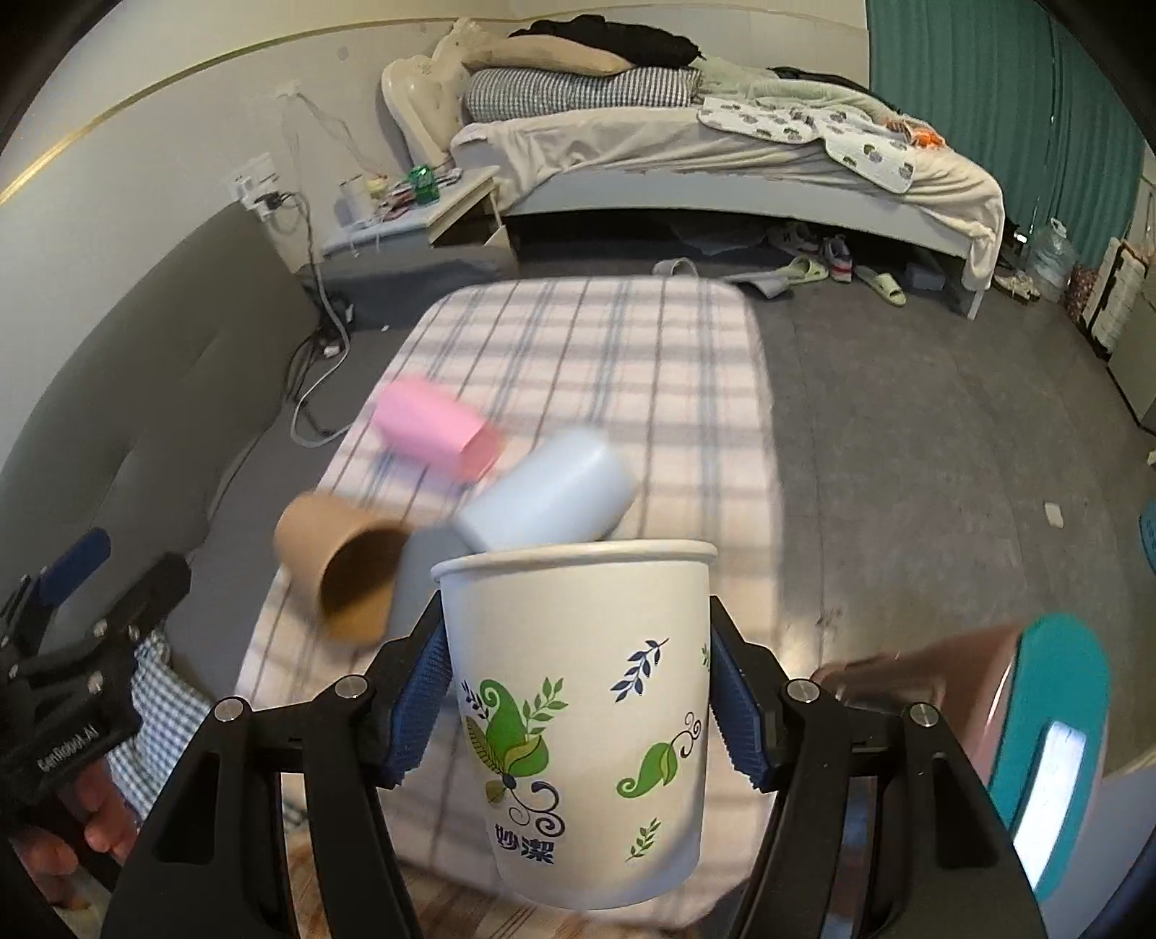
Question: Picture a shutter sliding up over the image from the bottom. Which gets covered first: the pink faceted cup near [419, 419] or the white paper cup near [576, 647]?
Answer: the white paper cup

Question: With view-space z negative in front of the camera, would the pink faceted cup near [419, 419] or the white paper cup near [576, 647] have a z of smaller magnitude? Answer the pink faceted cup near [419, 419] or the white paper cup near [576, 647].
Answer: the white paper cup

Question: Moving the white paper cup near [576, 647] and the pink faceted cup near [419, 419] only sideways so that one eclipses the other as seen from the camera, which gets eclipsed, the pink faceted cup near [419, 419] or the white paper cup near [576, 647]?
Answer: the pink faceted cup

